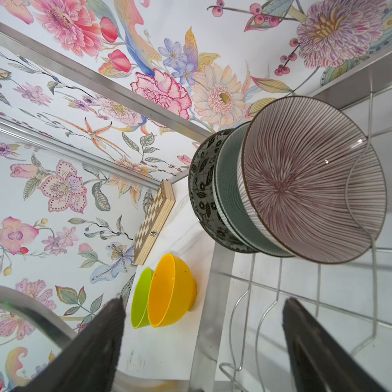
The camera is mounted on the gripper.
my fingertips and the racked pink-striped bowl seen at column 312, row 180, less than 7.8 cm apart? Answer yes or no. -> no
